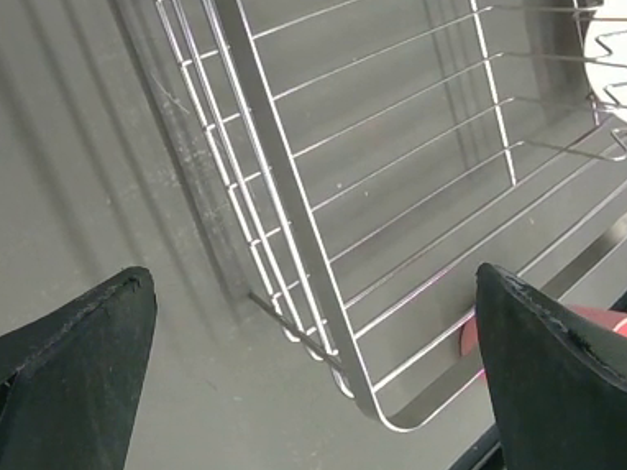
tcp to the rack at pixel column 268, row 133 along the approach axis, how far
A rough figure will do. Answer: Close to 0.07 m.
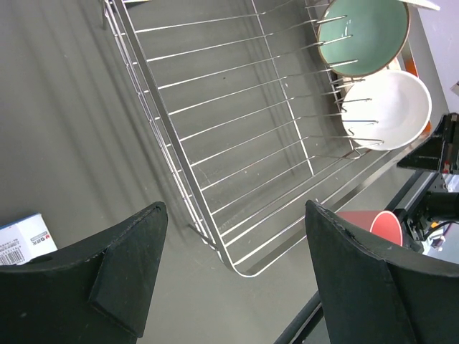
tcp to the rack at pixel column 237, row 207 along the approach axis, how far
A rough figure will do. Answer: Close to 0.12 m.
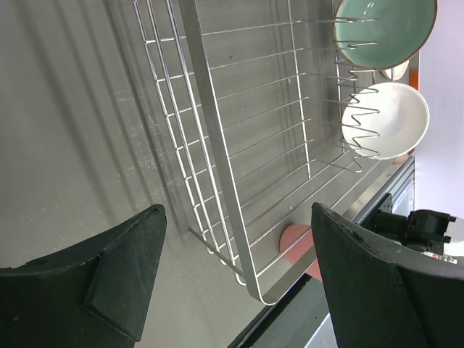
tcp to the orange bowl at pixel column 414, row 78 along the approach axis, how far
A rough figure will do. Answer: Close to 0.31 m.
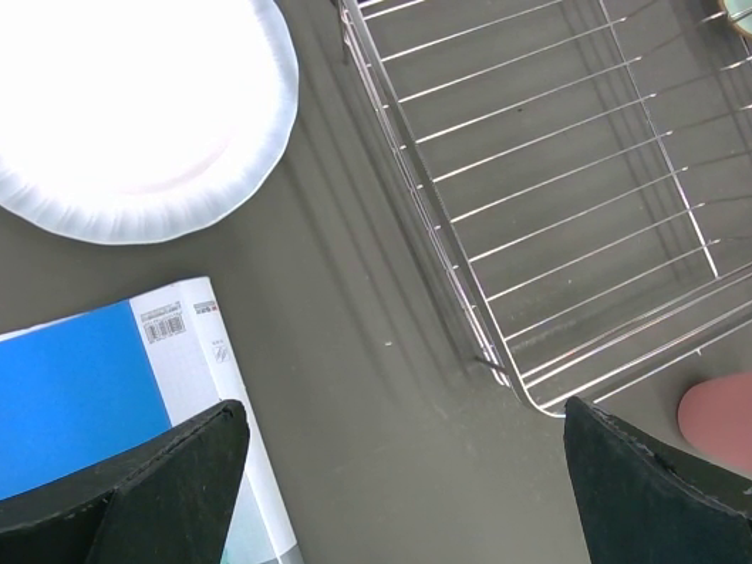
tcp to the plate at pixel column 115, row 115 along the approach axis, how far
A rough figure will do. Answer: Close to 0.25 m.
